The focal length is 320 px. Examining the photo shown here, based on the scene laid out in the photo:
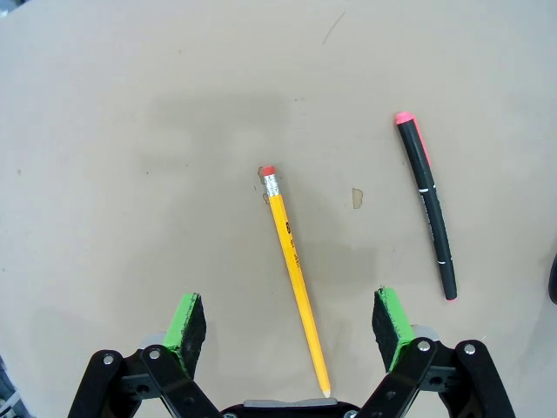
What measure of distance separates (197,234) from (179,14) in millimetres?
142

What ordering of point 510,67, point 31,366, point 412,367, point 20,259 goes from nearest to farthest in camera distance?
point 412,367
point 510,67
point 20,259
point 31,366

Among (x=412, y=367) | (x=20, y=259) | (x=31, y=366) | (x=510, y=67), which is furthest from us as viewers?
(x=31, y=366)

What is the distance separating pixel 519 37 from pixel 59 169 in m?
0.357

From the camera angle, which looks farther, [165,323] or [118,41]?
[165,323]

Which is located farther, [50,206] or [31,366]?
[31,366]

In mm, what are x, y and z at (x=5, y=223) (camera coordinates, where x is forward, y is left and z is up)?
(193, 229, -9)

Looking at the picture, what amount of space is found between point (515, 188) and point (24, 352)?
1.509 ft

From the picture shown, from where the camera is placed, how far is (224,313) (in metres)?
0.203

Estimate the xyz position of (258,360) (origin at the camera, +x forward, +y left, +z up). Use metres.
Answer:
(0.211, 0.014, -0.107)

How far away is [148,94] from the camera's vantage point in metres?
0.176

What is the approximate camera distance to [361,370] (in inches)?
8.38

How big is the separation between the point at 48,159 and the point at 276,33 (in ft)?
0.589

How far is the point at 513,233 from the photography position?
0.629 feet

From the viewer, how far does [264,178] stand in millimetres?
185

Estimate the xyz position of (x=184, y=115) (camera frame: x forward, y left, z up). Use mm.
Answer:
(178, 57, 59)

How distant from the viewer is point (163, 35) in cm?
16.8

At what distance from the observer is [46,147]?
18.1 centimetres

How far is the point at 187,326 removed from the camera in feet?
0.377

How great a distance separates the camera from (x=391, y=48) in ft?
0.555

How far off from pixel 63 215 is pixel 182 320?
14.5 centimetres

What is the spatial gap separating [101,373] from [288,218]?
5.32 inches

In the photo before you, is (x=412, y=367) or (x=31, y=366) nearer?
(x=412, y=367)
